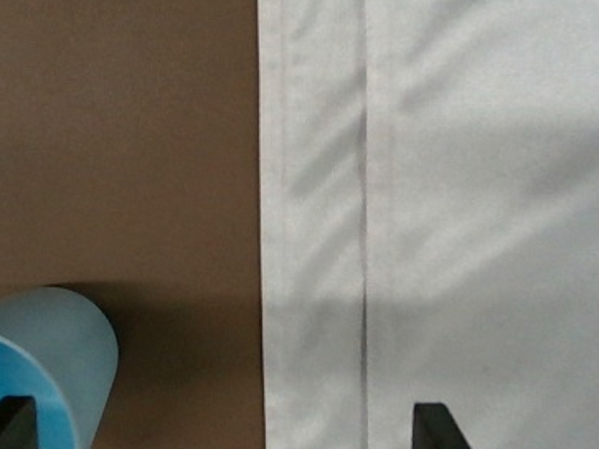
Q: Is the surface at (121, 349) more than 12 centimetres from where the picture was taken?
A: yep
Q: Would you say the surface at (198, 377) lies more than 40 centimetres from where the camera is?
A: nope
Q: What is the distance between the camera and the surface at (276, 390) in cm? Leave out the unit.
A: 27.7
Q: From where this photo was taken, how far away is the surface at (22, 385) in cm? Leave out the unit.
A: 27.7
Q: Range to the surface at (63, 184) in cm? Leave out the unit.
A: 26.2
